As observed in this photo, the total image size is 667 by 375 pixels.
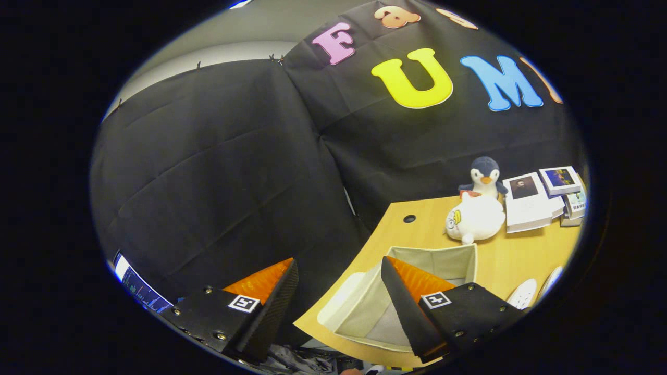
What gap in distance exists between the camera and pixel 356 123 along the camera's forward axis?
0.817 m

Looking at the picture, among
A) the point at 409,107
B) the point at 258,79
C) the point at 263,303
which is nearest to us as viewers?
the point at 263,303

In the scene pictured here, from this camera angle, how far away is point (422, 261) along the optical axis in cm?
32.2

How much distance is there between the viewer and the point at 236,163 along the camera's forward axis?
26.35 inches

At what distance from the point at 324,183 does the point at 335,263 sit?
0.582 meters

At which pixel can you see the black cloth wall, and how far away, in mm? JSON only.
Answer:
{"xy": [219, 172], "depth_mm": 613}

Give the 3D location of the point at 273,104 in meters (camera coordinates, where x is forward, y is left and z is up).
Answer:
(0.780, 0.357, 0.568)

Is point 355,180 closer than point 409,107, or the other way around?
point 409,107

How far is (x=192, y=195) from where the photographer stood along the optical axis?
1.700 feet

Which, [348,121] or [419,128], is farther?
[348,121]

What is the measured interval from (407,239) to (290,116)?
0.913 m

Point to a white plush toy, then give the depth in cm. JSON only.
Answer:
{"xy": [473, 219], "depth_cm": 36.4}

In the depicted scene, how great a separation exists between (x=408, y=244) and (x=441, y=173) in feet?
1.355

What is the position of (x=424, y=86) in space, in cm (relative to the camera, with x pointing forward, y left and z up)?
(50.1, -35.9, 51.3)

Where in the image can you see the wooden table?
[510, 260]

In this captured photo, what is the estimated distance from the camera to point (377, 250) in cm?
59.9

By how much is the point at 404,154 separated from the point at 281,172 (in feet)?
2.005

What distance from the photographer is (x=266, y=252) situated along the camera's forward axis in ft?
2.405

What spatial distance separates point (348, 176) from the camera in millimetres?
1047

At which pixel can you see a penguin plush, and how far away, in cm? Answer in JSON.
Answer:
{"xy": [484, 177], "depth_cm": 38.5}

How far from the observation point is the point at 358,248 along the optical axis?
1.136 meters

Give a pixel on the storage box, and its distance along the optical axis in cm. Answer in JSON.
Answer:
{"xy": [365, 307], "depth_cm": 26.1}
